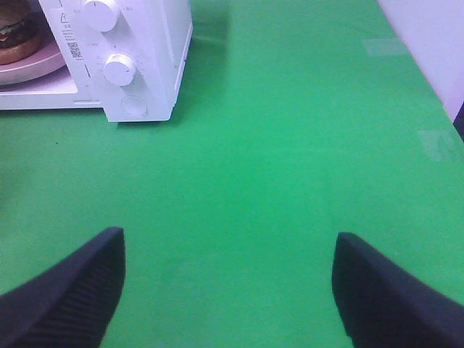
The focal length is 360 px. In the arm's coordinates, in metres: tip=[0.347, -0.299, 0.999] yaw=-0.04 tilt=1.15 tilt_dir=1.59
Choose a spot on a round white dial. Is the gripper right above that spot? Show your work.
Round white dial: at (102, 14)
Where the gripper would land: below the image
Error right in the image ≈ -0.142 m
Error up in the image ≈ 0.331 m
Image right, in the arm's axes = (cos(yaw), sin(yaw)) = (cos(-0.04), sin(-0.04)) = (0.999, -0.040)
Image up, in the arm's axes = (-sin(yaw), cos(yaw)) = (0.040, 0.999)
Move = error right × image right + error up × image up = -0.142 × (0.999, -0.040) + 0.331 × (0.040, 0.999) = (-0.129, 0.336) m
New position = tip + move = (0.347, -0.299) + (-0.129, 0.336) = (0.218, 0.037) m
Length of the move = √((-0.129)² + 0.336²) = 0.360 m
Lined up (within 0.02 m)? 0.360 ≥ 0.02, so no
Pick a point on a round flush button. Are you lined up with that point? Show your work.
Round flush button: at (134, 105)
Where the gripper would land: below the image
Error right in the image ≈ -0.153 m
Error up in the image ≈ 0.350 m
Image right, in the arm's axes = (cos(yaw), sin(yaw)) = (cos(-0.04), sin(-0.04)) = (0.999, -0.040)
Image up, in the arm's axes = (-sin(yaw), cos(yaw)) = (0.040, 0.999)
Move = error right × image right + error up × image up = -0.153 × (0.999, -0.040) + 0.350 × (0.040, 0.999) = (-0.139, 0.356) m
New position = tip + move = (0.347, -0.299) + (-0.139, 0.356) = (0.208, 0.057) m
Length of the move = √((-0.139)² + 0.356²) = 0.382 m
Lined up (within 0.02 m)? 0.382 ≥ 0.02, so no
